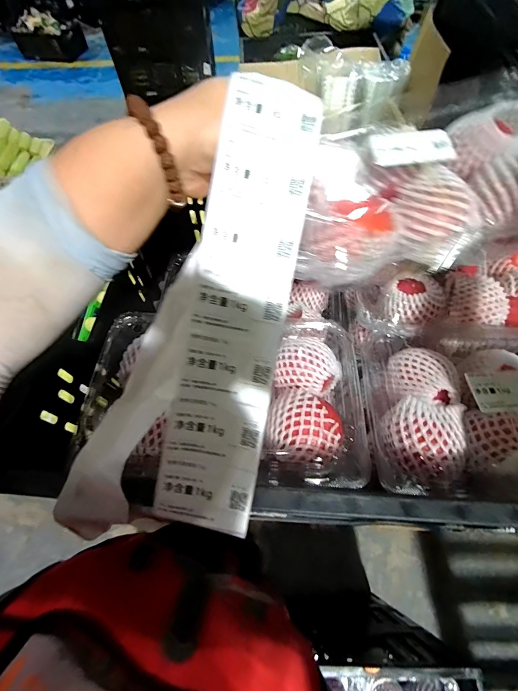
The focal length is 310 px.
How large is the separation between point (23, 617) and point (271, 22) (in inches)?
76.77

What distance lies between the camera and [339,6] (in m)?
1.360

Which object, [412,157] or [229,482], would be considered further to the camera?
[412,157]

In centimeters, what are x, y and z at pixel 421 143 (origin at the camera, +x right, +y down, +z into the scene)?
(13.8, -17.1, 26.3)

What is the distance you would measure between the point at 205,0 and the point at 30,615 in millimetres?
2740

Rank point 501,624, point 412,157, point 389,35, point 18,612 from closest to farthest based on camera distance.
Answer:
point 18,612 → point 412,157 → point 501,624 → point 389,35

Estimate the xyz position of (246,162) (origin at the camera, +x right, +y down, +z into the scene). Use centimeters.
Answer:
(-0.8, -11.8, 20.1)

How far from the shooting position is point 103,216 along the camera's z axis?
0.205m

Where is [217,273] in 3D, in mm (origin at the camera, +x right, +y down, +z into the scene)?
(-27, -47, 201)

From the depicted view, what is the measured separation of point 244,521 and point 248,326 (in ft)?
0.416

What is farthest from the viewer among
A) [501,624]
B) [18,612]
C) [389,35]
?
[389,35]

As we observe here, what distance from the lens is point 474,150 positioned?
28.6 cm

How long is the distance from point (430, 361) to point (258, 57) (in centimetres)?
172.5

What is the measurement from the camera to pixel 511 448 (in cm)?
27.7

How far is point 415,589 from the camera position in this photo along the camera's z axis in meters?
1.195

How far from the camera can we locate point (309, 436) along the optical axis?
28.1 centimetres

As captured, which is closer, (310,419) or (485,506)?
(485,506)

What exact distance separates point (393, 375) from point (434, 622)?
137.7cm

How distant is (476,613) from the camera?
45.47 inches

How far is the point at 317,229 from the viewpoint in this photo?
24.7cm

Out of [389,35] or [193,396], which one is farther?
[389,35]

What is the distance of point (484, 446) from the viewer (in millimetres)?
288
